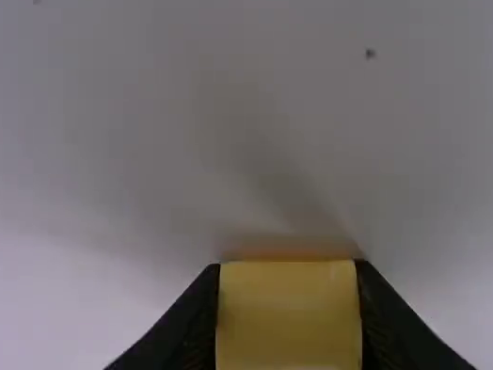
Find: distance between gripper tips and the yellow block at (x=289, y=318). About 1.4 centimeters straight-line.
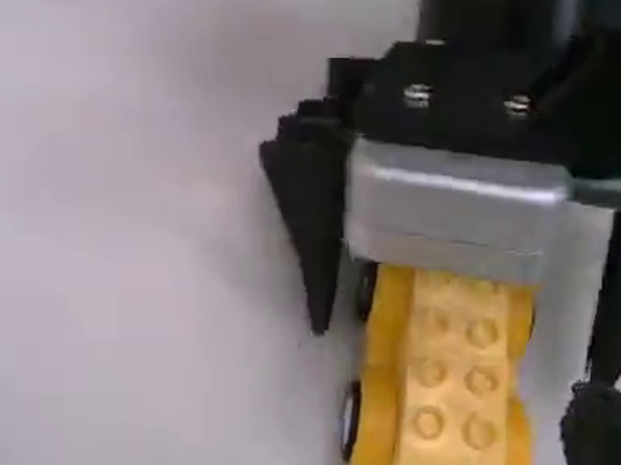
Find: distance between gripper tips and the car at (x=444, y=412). About 11.9 centimeters straight-line.
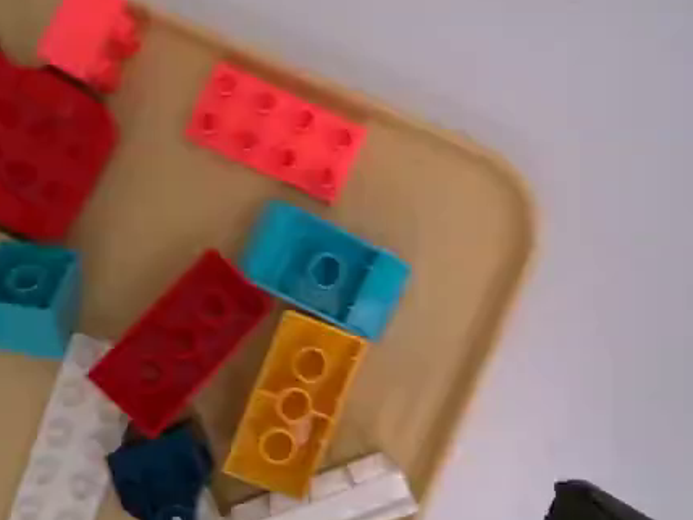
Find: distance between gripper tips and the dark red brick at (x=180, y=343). About 13.5 centimeters straight-line.
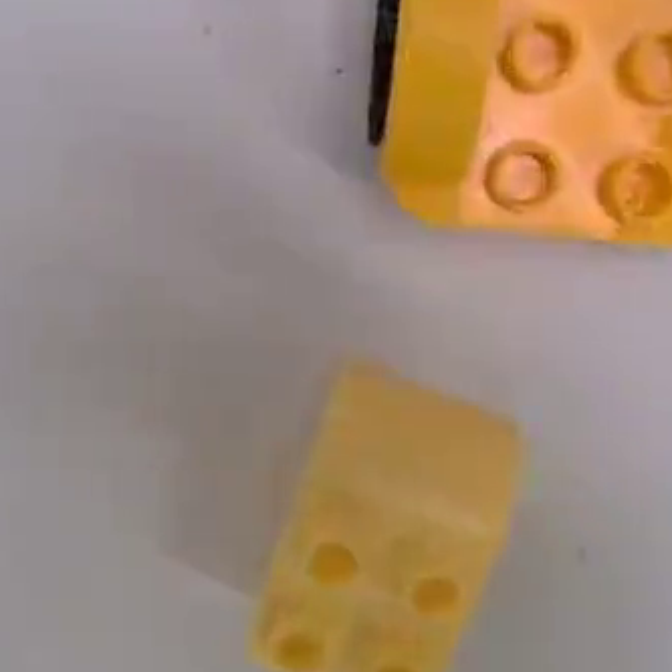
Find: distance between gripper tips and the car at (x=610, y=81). About 8.0 centimeters straight-line.
